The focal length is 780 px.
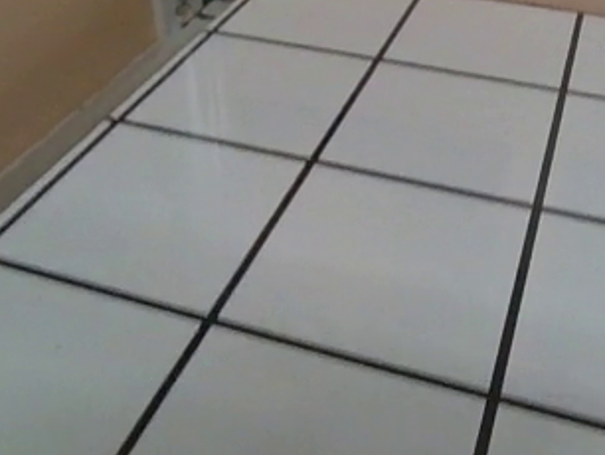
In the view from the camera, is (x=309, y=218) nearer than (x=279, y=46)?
Yes

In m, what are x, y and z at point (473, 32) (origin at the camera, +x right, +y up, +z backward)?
(0.099, 0.113, -0.440)

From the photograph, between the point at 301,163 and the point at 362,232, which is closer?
the point at 362,232

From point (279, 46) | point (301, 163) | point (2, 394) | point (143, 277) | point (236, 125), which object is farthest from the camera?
point (279, 46)

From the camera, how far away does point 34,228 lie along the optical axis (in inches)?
12.53

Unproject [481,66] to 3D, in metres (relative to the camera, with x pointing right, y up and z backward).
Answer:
(0.096, 0.086, -0.409)

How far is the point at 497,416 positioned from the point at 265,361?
0.250 feet

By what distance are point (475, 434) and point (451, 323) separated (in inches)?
1.75

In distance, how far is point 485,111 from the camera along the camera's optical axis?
0.38 m

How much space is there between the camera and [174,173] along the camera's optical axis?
0.34 m

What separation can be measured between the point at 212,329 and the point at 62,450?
61 millimetres

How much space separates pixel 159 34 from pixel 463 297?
0.33 metres

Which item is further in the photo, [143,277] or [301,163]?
[301,163]

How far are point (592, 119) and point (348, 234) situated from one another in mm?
146

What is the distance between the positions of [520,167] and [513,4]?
17.1 centimetres

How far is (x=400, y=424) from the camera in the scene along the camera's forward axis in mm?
242

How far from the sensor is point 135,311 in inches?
11.11

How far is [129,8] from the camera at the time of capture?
1.623 ft

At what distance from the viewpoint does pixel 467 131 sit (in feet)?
1.19

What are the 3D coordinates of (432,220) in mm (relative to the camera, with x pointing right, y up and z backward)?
(53, 3, -314)

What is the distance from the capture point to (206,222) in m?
0.32

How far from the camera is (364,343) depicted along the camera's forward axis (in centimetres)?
26.7

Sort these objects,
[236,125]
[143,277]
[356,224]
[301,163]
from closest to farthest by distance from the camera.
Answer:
[143,277], [356,224], [301,163], [236,125]
